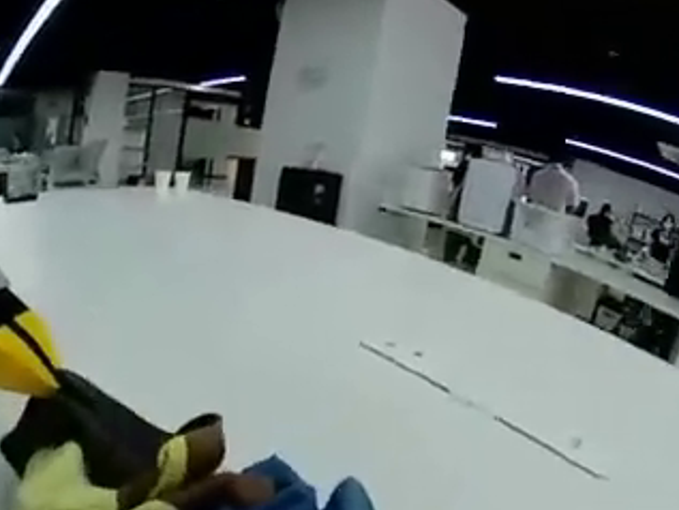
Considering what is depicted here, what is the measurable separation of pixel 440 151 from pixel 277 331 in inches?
117.40

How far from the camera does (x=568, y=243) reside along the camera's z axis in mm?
2306

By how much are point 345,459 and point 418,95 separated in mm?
2996

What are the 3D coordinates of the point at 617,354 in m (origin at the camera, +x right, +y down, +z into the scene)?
(0.512, 0.149, 0.699)

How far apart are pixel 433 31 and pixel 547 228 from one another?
1708 millimetres

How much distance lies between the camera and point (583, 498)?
0.919ft

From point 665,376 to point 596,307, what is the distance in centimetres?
377.3

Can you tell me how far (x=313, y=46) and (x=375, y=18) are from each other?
48.9 centimetres

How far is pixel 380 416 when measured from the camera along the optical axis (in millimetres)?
353

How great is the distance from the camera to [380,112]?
273.7 centimetres

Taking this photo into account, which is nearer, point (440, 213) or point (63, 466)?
point (63, 466)

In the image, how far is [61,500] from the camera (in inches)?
5.35

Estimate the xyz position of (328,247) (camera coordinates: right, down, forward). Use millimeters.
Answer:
(-24, -17, 1029)

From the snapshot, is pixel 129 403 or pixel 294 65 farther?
pixel 294 65

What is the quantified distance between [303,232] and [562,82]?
424.1 cm

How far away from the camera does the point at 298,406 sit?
1.138 ft

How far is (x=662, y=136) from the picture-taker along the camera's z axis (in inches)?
175.36

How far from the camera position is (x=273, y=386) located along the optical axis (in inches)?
14.58

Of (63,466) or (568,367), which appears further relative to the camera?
(568,367)

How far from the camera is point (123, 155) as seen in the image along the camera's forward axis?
5638mm

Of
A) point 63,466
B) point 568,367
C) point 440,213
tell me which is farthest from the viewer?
point 440,213

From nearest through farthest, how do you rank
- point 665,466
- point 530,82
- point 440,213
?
point 665,466 → point 440,213 → point 530,82

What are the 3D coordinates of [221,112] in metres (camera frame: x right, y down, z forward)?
(-1.625, -2.126, 6.159)
